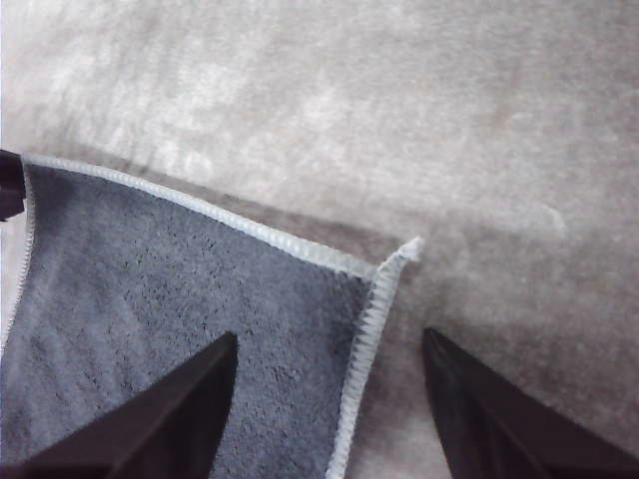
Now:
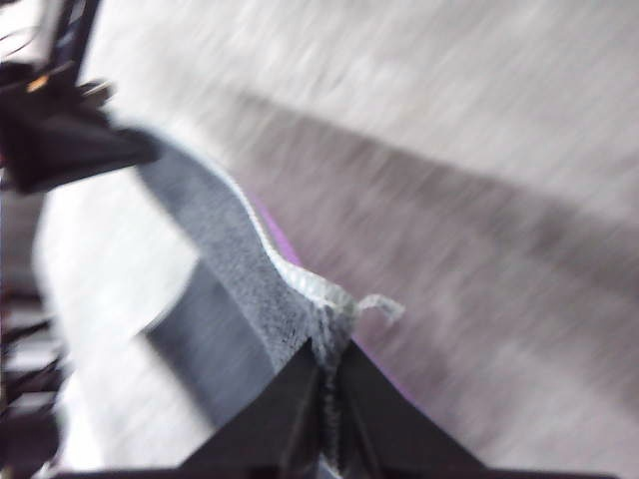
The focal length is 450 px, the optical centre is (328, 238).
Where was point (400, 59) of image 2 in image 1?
[202, 152]
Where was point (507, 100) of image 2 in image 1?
[300, 201]
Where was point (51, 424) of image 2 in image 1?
out of view
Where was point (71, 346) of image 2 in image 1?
out of view
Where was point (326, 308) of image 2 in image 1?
moved
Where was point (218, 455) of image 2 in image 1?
on the gripper
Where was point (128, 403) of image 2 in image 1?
out of view
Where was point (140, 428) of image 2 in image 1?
out of view
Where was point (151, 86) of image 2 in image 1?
out of view
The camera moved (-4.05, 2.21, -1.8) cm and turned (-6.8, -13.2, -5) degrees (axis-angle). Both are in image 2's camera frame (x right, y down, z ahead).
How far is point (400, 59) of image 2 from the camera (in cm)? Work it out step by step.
Same point in image 1: (202, 152)
Lens distortion: small
Corrected for the turn = (202, 152) rotated by (6.8, 13.2, 5) degrees = (317, 93)
Shift in x = 317 - 400 = -83 px
Pixels from centre = 317 - 328 = -11 px
Depth = (focal length * move right - pixels from centre * move ahead) / shift = (450 * (-4.05) - (-11) * (-1.8)) / (-83) = (-1822.5 - 19.8) / (-83) = -1842.3 / (-83) = 22.2 cm
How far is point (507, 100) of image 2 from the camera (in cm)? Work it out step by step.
Same point in image 1: (300, 201)
Lens distortion: small
Corrected for the turn = (300, 201) rotated by (6.8, 13.2, 5) degrees = (411, 148)
Shift in x = 411 - 507 = -96 px
Pixels from centre = 411 - 328 = 83 px
Depth = (focal length * move right - pixels from centre * move ahead) / shift = (450 * (-4.05) - 83 * (-1.8)) / (-96) = (-1822.5 - (-149.4)) / (-96) = -1673.1 / (-96) = 17.4 cm
